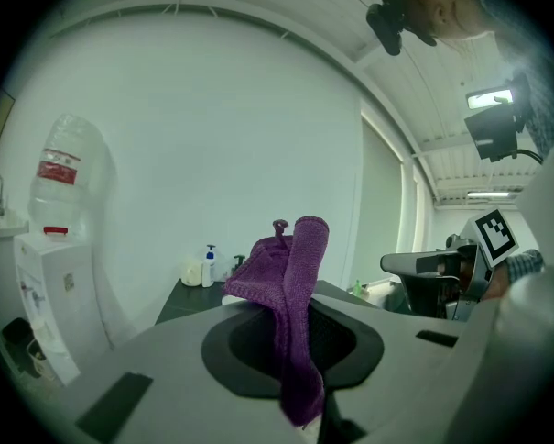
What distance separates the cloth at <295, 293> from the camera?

The depth is 0.081 m.

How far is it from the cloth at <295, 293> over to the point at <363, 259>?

The distance is about 1.662 m.

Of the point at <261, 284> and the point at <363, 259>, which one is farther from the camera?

Looks like the point at <363, 259>.

